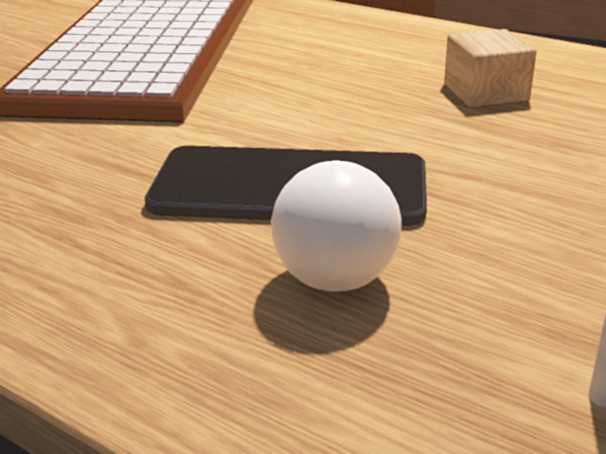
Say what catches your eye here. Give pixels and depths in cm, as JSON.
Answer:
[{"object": "phone", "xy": [264, 176], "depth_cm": 44.6}, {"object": "keyboard", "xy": [126, 61], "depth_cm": 58.2}]

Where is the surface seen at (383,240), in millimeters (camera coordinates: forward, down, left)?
(341, 6, -33)

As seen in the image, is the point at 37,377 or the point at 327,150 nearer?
the point at 37,377

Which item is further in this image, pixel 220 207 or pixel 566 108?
pixel 566 108

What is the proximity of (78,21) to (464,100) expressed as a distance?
12.90 inches

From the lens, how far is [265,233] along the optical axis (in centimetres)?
41.1

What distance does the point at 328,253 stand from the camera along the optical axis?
335mm

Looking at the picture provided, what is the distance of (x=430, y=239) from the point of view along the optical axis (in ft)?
1.32

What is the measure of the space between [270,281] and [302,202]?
5.3cm

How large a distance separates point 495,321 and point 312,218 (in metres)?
0.09

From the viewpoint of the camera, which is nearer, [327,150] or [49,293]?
[49,293]

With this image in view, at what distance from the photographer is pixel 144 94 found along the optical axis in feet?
1.76

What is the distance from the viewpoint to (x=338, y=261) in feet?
1.10

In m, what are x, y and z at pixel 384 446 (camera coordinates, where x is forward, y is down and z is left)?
(0.288, 0.077, -0.029)

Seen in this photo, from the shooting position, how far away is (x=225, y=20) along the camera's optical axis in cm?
66.9

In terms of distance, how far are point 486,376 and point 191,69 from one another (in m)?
0.34

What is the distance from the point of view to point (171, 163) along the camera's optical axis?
462 millimetres

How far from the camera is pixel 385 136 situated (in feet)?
1.66
